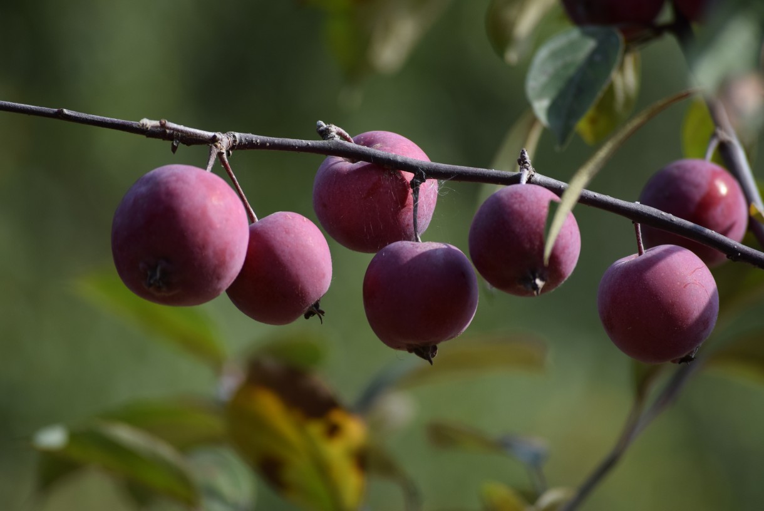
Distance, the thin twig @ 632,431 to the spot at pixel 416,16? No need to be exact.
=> 181 millimetres
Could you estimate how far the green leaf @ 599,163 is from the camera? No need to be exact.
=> 255 millimetres
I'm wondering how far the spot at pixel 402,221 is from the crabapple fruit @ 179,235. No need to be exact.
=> 57 millimetres
